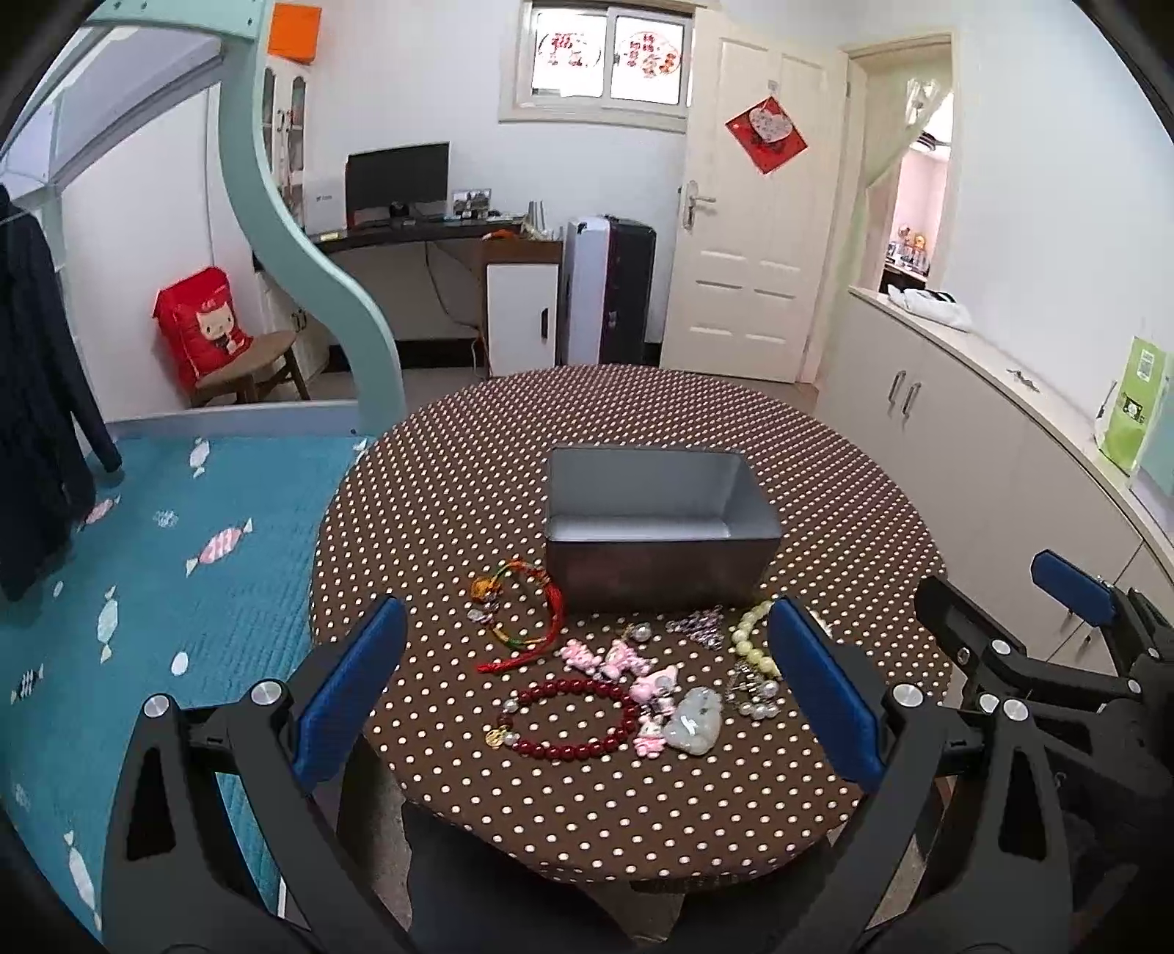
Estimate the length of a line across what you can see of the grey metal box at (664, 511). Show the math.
Physical size ~ 11.6 cm
Opposite edges: (664, 448), (664, 612)
Size in the image = 612 - 448 = 164 px
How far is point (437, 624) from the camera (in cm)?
26.2
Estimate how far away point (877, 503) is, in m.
0.390
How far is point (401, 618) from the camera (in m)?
0.105
